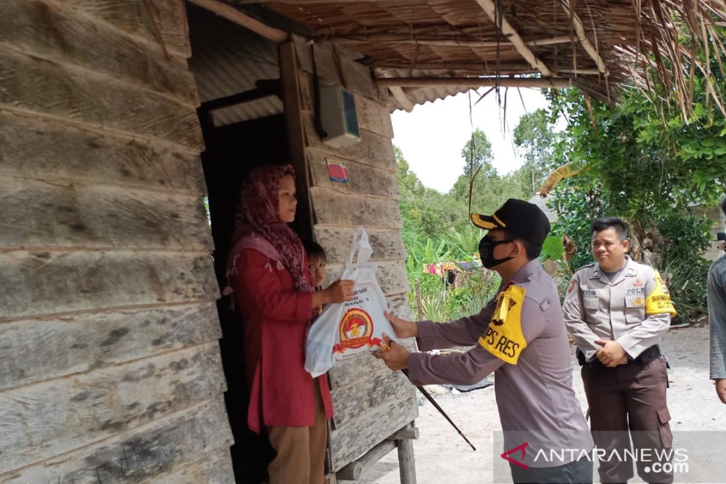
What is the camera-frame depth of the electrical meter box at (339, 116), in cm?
354.7
